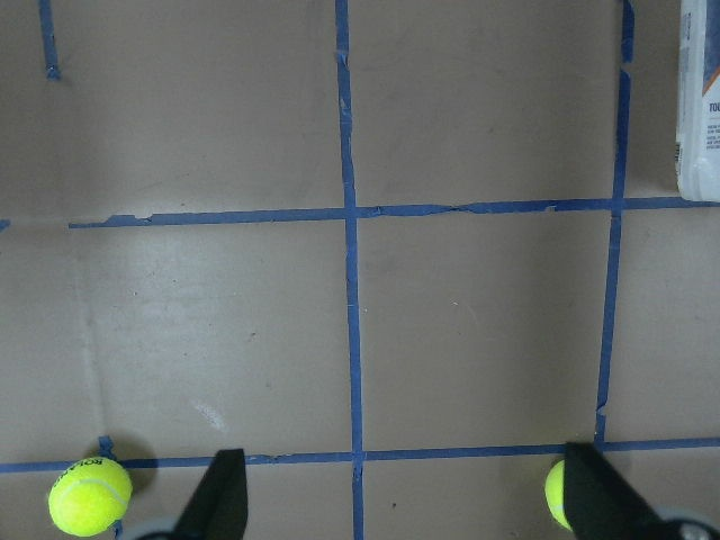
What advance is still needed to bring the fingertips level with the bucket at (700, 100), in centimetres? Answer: Approximately 25.1 cm
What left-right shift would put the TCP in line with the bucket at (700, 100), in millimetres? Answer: 246 mm right
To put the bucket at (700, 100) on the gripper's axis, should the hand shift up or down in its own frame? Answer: Up
